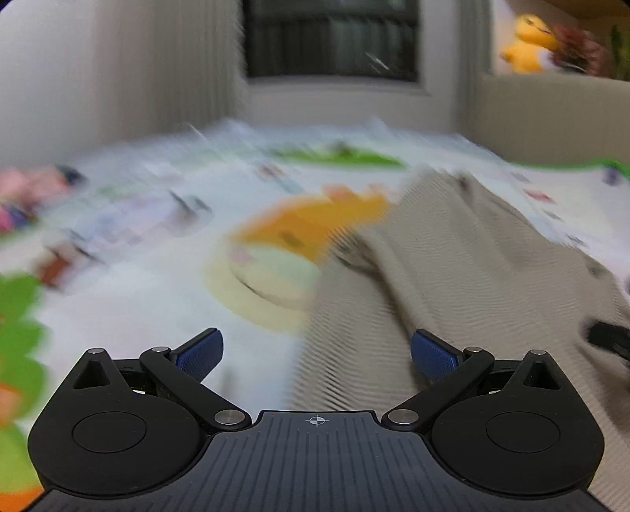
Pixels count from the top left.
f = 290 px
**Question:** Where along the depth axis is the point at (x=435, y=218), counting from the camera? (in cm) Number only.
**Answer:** 24.5

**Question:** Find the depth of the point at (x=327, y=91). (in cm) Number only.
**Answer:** 176.2

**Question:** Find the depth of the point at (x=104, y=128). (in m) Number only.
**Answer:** 1.255

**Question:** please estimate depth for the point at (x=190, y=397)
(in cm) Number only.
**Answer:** 6.6

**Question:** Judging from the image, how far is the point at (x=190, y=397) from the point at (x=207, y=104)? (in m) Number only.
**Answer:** 2.141

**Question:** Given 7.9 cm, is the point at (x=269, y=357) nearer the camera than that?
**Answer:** No.

